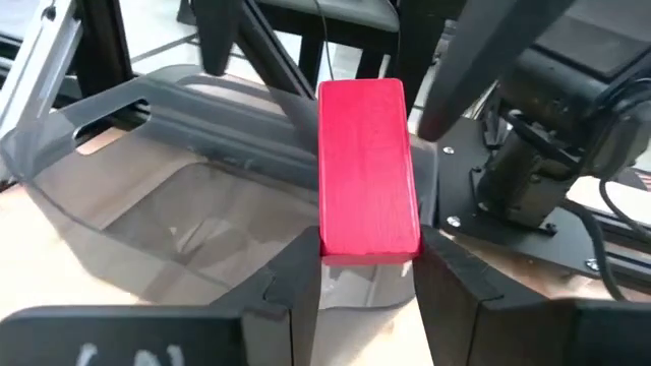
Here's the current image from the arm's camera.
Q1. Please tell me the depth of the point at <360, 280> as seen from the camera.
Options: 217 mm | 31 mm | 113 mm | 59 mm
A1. 217 mm

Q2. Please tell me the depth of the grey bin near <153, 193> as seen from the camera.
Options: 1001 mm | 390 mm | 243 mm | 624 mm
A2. 243 mm

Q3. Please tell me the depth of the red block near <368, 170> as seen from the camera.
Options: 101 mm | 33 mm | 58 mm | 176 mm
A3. 101 mm

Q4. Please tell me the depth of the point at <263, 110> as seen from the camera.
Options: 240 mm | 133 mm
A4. 240 mm

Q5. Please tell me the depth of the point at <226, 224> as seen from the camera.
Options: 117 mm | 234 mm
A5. 234 mm

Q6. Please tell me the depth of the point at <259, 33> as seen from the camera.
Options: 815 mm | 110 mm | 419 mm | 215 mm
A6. 215 mm

